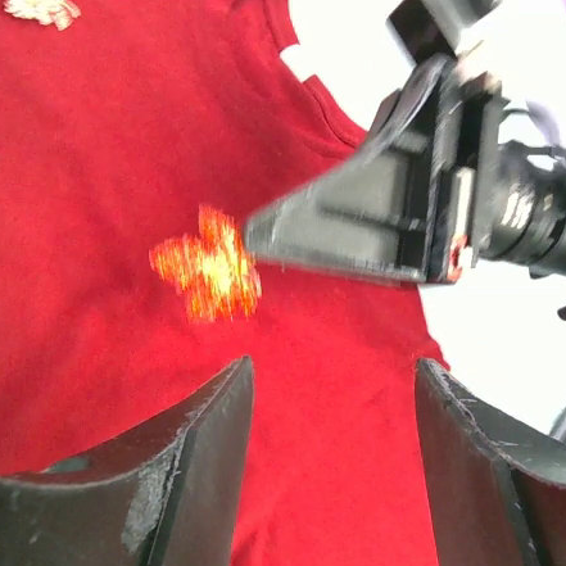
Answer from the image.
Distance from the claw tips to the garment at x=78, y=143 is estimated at 205 mm.
